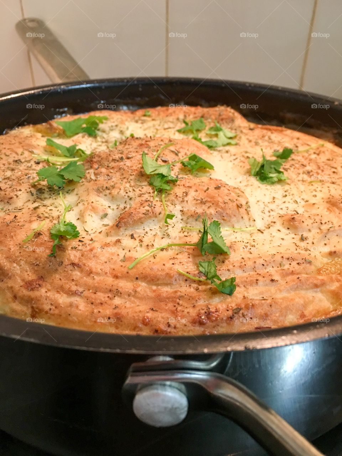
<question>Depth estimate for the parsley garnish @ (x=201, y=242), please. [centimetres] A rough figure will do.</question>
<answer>40 cm</answer>
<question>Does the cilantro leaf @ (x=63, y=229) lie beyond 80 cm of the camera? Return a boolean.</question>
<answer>False</answer>
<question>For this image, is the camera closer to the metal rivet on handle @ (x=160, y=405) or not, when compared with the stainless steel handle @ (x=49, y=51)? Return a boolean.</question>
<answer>True</answer>
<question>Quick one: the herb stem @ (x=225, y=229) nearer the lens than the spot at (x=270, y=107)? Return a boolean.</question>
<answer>True</answer>
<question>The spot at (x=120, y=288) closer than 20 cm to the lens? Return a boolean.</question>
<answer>False</answer>
